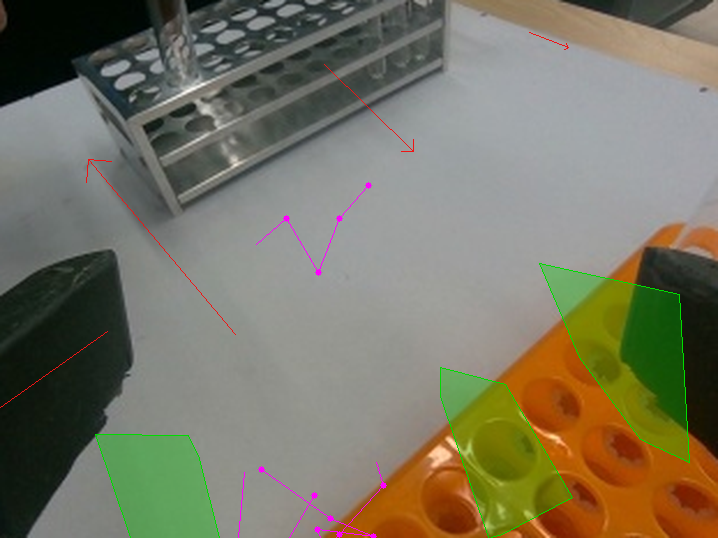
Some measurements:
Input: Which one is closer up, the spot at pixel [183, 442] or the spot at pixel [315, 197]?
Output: spot at pixel [183, 442]
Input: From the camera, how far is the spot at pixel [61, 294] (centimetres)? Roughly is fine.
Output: 7
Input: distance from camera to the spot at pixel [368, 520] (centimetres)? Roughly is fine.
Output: 14
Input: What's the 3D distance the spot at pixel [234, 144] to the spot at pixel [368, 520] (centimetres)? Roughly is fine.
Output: 25
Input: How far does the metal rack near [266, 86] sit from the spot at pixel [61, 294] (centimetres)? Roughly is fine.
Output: 28
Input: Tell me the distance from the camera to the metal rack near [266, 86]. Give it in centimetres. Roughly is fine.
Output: 32
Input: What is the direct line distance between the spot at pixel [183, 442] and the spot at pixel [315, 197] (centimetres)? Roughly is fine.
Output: 16
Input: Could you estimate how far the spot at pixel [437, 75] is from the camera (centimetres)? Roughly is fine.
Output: 40
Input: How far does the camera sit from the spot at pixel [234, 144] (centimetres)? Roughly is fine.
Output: 32
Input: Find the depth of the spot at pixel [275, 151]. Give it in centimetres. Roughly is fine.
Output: 34
